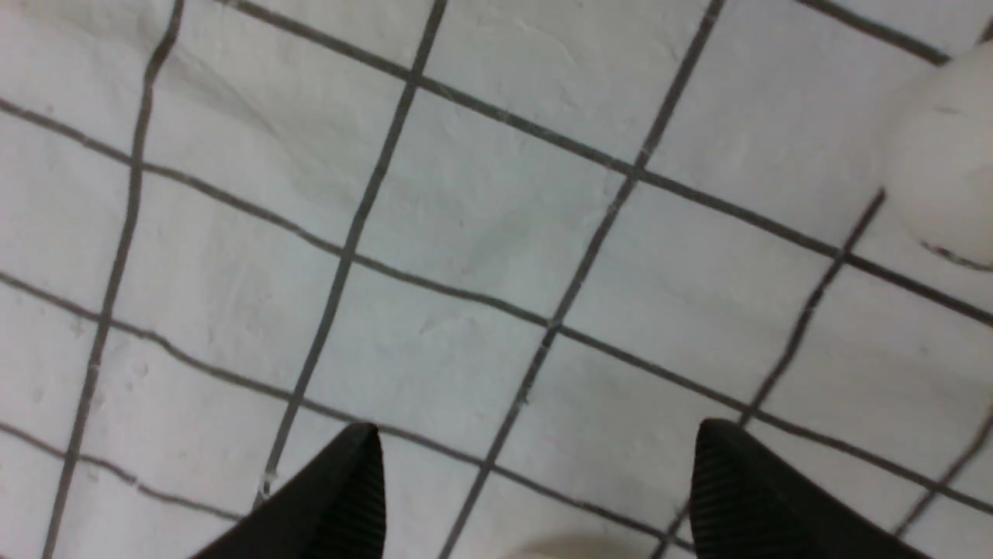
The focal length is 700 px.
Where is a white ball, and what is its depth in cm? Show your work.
Location: (939, 133)
Edges: (937, 70), (937, 252)
Size in the image = 252 - 70 = 182 px
Real size ≈ 3.1 cm
Distance from the camera = focal length · real size / size in the image = 700 · 3.1 / 182 = 11.9 cm
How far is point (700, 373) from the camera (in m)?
0.157
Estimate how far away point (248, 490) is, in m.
0.175
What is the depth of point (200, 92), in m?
0.145
